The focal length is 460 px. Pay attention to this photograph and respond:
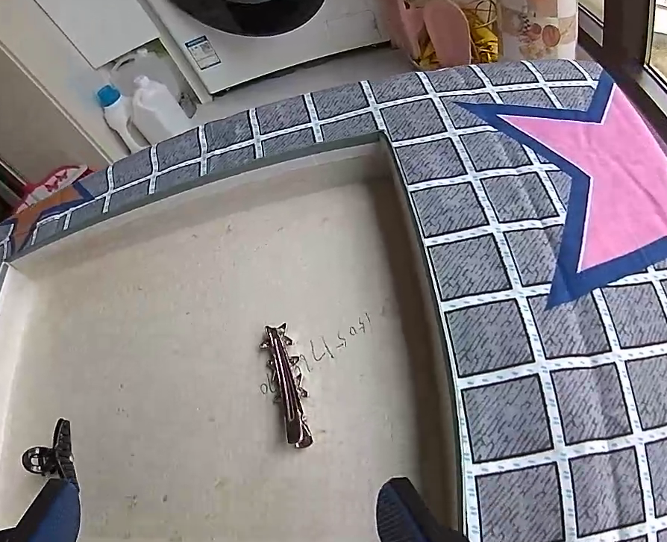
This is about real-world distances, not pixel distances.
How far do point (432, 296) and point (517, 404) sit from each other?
6.1 centimetres

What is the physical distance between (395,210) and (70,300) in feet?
0.74

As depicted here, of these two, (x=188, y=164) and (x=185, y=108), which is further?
(x=185, y=108)

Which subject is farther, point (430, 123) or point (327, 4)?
point (327, 4)

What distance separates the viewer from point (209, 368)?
0.23 m

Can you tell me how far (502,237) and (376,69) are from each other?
3.881 feet

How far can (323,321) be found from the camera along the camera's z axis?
0.23 meters

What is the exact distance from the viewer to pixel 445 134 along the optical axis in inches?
11.12

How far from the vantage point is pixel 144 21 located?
1.11 m

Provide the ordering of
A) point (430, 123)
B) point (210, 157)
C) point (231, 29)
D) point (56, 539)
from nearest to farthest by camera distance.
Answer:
point (56, 539)
point (430, 123)
point (210, 157)
point (231, 29)

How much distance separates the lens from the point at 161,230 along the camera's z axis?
0.29 m

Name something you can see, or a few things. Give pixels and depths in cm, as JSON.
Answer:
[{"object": "silver clip", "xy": [288, 387], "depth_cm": 20.6}, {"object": "black clip", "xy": [51, 454], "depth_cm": 20.2}]

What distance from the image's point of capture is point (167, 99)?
1223 millimetres

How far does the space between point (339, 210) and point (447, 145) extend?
0.272 feet

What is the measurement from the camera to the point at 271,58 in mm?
1273

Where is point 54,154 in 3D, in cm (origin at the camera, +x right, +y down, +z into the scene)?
(-70.4, -34.5, 102.9)

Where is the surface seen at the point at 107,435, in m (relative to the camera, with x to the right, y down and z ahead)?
(-0.124, 0.089, 0.219)

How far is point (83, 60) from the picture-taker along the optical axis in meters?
1.14
